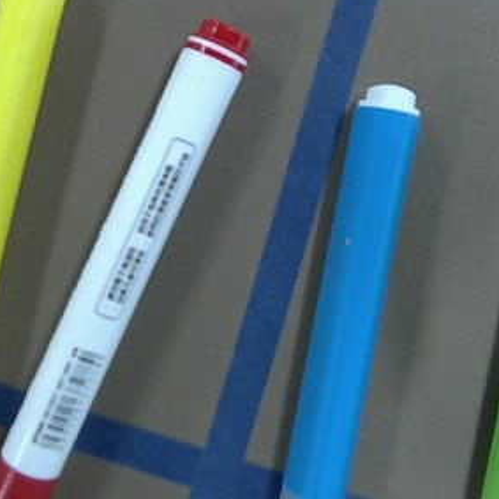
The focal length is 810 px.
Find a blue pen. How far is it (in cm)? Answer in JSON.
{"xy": [385, 120], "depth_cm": 18.5}
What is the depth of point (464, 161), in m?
0.201
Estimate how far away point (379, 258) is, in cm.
18.7
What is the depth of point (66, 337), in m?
0.185
